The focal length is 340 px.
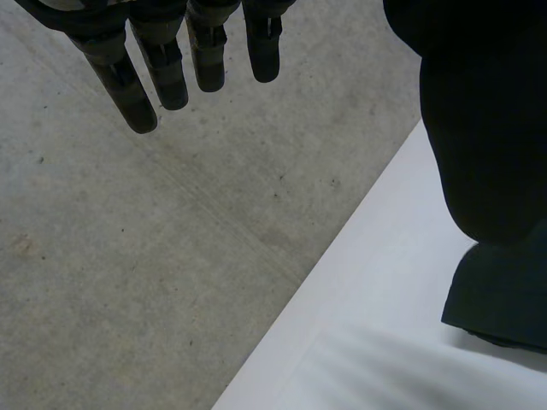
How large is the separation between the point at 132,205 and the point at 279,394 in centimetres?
38.5

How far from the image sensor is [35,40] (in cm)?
56.6

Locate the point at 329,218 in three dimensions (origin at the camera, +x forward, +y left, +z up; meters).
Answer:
(0.705, -0.116, -0.022)

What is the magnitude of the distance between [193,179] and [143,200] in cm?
9.6

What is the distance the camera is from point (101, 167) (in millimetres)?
574

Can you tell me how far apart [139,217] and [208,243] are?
12.9 centimetres

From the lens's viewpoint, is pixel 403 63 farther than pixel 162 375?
Yes

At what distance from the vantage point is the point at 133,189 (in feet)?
1.93

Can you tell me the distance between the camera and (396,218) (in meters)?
0.54

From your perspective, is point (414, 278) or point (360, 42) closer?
point (414, 278)

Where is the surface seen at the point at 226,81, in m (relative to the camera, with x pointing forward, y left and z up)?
(0.669, 0.095, 0.253)

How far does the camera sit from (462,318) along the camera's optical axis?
271 mm

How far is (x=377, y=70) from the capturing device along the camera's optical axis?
0.80 m

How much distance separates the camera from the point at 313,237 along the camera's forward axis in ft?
2.26

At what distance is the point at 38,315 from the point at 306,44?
2.375 ft

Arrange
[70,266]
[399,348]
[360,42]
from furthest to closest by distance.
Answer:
1. [360,42]
2. [70,266]
3. [399,348]

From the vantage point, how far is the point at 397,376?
312 mm

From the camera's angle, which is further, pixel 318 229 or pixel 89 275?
pixel 318 229

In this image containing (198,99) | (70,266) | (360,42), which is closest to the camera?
(70,266)

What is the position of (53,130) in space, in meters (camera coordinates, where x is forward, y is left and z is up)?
(0.557, 0.370, 0.130)

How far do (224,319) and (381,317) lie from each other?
1.035ft

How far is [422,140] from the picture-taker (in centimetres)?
70.2

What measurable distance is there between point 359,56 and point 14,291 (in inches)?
32.19
